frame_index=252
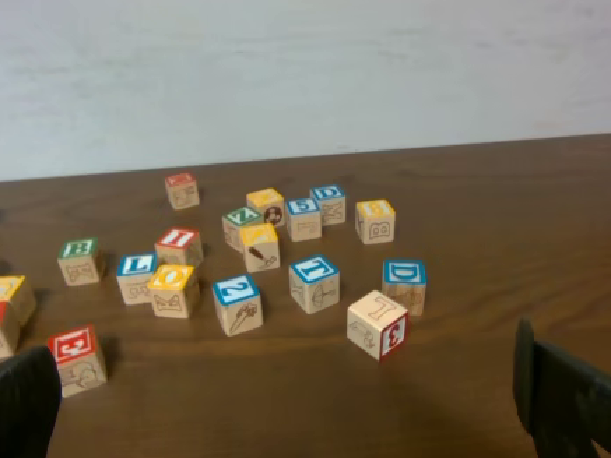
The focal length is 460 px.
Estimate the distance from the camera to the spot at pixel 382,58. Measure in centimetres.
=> 56.7 centimetres
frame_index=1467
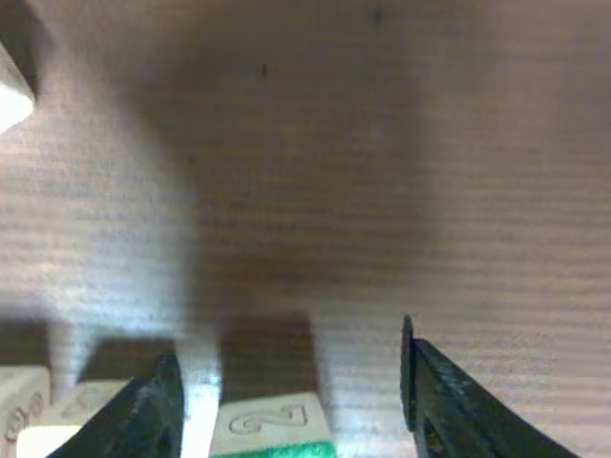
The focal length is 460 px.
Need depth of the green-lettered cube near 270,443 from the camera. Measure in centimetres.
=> 11.0 centimetres
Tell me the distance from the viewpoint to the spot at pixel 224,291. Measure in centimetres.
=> 13.2 centimetres
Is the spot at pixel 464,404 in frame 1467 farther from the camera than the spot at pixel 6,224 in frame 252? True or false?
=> false
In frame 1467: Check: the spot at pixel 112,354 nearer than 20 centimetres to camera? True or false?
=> true
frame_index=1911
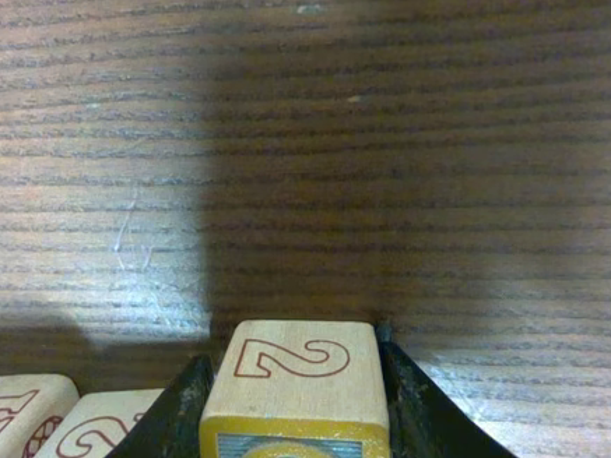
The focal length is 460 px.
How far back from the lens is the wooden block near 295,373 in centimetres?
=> 8.3 centimetres
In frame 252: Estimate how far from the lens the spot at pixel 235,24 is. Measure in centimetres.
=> 52.9 centimetres
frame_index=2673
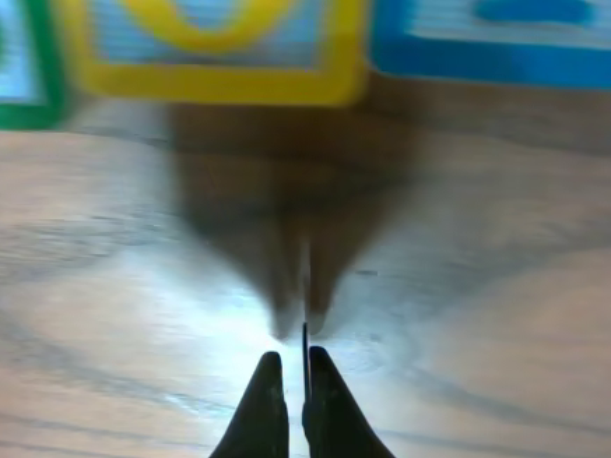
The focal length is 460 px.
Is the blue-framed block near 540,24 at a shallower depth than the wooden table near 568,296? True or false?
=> true
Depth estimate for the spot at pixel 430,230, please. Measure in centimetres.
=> 9.0 centimetres
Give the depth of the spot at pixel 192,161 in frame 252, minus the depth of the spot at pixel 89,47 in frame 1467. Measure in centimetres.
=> 48.3 centimetres
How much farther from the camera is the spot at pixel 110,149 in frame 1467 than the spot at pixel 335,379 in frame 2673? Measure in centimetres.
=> 4.9 centimetres
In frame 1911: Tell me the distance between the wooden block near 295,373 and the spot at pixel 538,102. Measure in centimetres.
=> 6.5 centimetres
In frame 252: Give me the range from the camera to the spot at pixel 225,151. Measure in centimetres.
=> 60.9 centimetres
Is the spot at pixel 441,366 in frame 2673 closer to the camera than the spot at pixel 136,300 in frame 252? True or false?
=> true
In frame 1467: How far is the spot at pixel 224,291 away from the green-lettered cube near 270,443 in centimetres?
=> 4.3 centimetres
